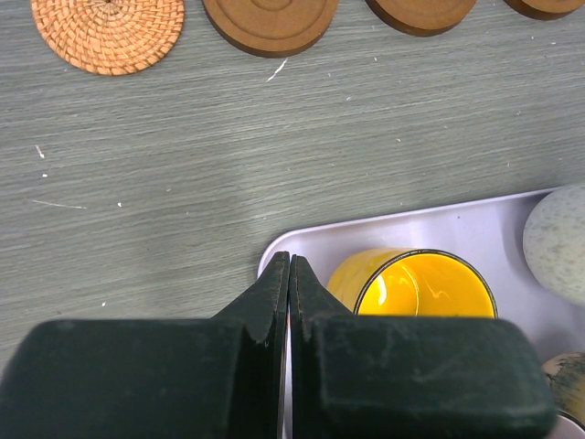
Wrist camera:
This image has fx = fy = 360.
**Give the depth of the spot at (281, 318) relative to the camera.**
~8.3 centimeters

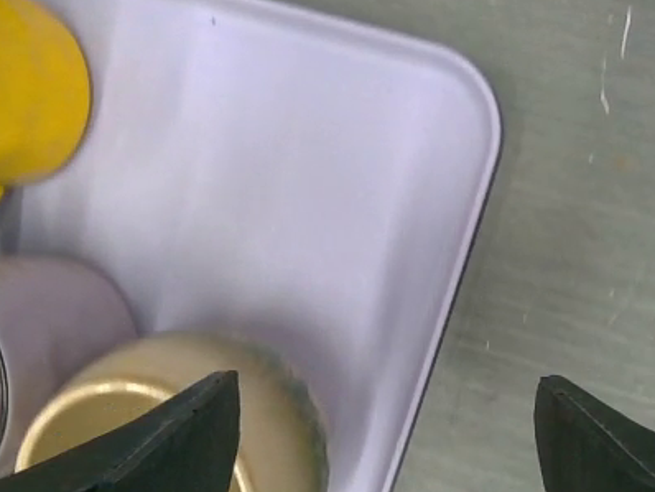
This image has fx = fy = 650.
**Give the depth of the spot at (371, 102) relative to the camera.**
~27.0 centimeters

